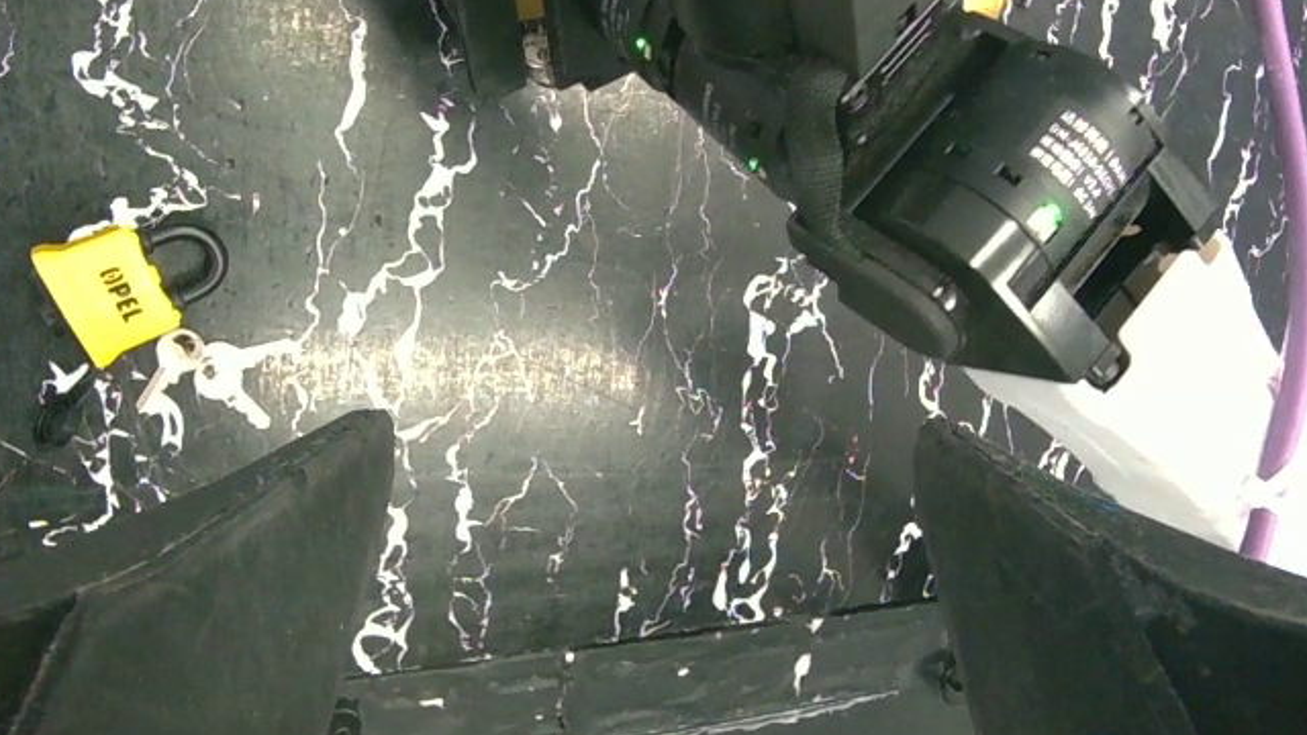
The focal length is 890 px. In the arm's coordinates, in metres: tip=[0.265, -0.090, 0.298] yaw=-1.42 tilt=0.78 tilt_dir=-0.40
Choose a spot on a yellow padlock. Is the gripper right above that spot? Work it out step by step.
Yellow padlock: at (115, 299)
Where the gripper would land: (367, 235)
Gap right in the image ≈ -0.099 m
Gap up in the image ≈ -0.015 m
Image right, in the arm's axes = (cos(yaw), sin(yaw)) = (cos(-1.42), sin(-1.42)) = (0.150, -0.989)
Image up, in the arm's axes = (-sin(yaw), cos(yaw)) = (0.989, 0.150)
Move = gap right × image right + gap up × image up = -0.099 × (0.150, -0.989) + (-0.015) × (0.989, 0.150) = (-0.030, 0.096) m
Target = tip + move = (0.265, -0.090) + (-0.030, 0.096) = (0.235, 0.006) m
Distance to move = √((-0.030)² + 0.096²) = 0.101 m
Lined up (within 0.02 m)? 0.101 ≥ 0.02, so no
